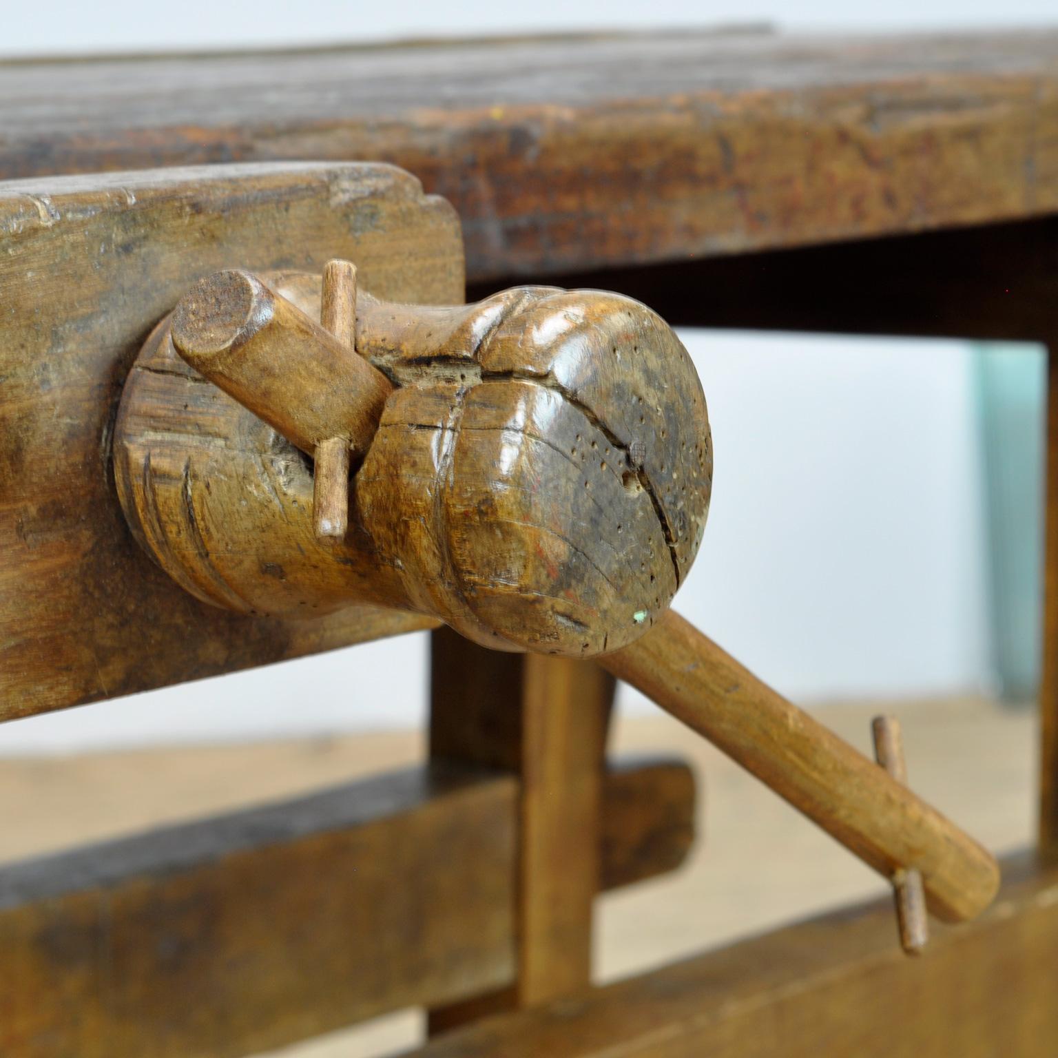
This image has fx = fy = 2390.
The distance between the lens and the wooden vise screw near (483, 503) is 57.6 centimeters.
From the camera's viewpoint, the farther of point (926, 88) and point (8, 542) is point (926, 88).
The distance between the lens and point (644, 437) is 59.8 centimeters.
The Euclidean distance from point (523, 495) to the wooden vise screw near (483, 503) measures 1.0 centimeters.
